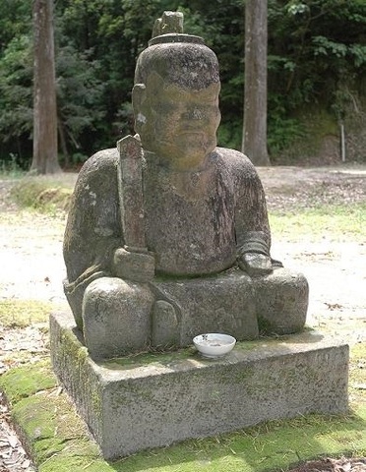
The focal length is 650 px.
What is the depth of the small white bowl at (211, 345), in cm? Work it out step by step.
Edges: (192, 341), (236, 341)
Real span ≈ 20.6 cm
Span in the image = 236 − 192 = 44 px
Distance = focal length × real span / span in the image = 650 × 20.6 / 44 = 304.3 cm
